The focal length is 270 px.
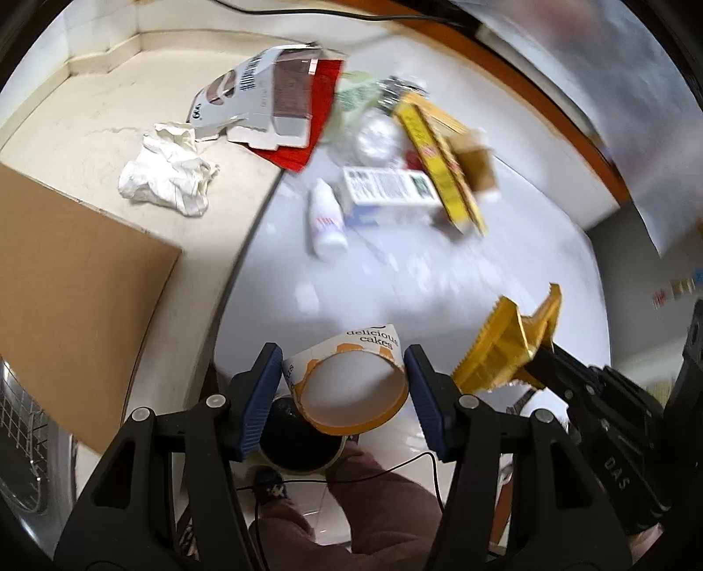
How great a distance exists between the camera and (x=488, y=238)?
275mm

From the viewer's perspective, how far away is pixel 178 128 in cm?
15.6

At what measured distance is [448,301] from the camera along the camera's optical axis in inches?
8.75

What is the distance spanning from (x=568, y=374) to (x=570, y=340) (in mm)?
256

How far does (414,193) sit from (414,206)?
0.011 m

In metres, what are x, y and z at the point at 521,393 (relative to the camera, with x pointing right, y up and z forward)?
(0.179, -0.116, 0.218)

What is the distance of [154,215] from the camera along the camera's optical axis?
0.164 metres

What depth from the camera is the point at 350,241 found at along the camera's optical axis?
210 mm

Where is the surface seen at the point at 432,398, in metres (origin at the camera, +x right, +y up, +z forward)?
(0.027, -0.037, 0.077)

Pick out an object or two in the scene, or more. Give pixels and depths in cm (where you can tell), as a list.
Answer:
- white table [439, 281]: 22.7 cm
- crumpled tissue [167, 175]: 14.7 cm
- white box [387, 193]: 19.8 cm
- small white bottle [325, 224]: 18.5 cm
- round dark-mouthed container [298, 444]
- paper cake cup [374, 340]: 10.3 cm

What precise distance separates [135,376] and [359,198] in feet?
0.634

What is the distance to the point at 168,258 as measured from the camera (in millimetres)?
152

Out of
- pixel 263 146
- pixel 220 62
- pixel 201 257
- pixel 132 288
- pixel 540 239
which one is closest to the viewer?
pixel 132 288

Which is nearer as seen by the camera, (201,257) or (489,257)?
(201,257)

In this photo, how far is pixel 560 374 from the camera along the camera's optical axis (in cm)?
11.5

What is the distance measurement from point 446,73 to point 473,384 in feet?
1.214

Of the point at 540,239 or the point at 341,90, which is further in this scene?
the point at 540,239

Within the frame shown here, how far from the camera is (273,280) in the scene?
0.179m
